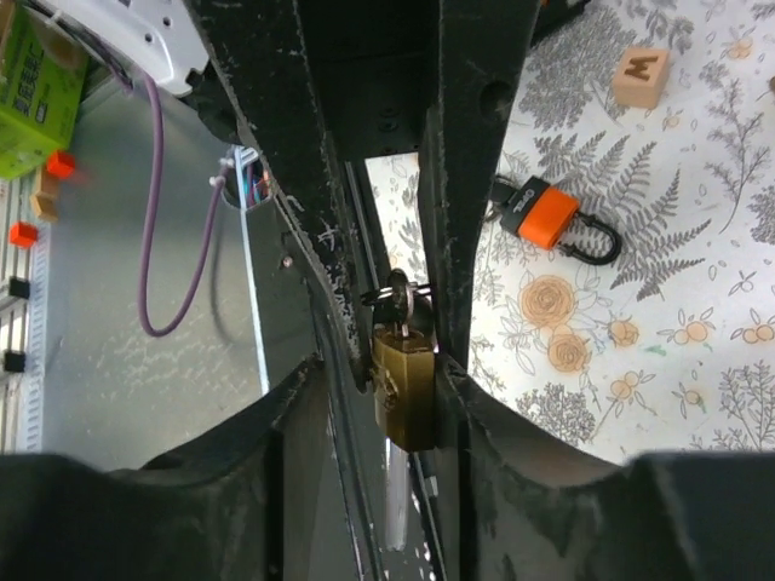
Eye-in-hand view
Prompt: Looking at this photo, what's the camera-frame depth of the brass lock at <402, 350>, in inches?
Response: 5.1 in.

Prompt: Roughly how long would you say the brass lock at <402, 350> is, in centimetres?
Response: 3.1 cm.

